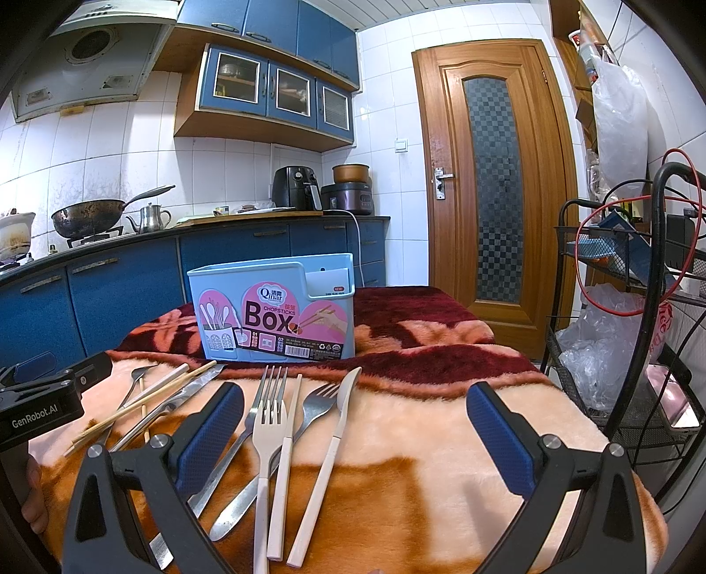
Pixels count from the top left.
Question: What depth would a depth sensor at the camera report for the surface at (288, 82) in millimeters?
Answer: 1058mm

Question: Looking at this photo, what's the depth of the surface at (524, 226) in millimeters?
Answer: 1145mm

Question: So how far away from us is the surface at (336, 529) in this picture in millimeters?
Answer: 100mm

Question: Please identify which of the surface at (135, 343) and the surface at (290, 111) is nearest the camera.
Answer: The surface at (135, 343)

Question: Depth of the surface at (502, 367) from the viewer in millimeters?
Answer: 240mm

Question: i need the depth for the surface at (176, 466)
In millimeters, please.
Answer: 55mm

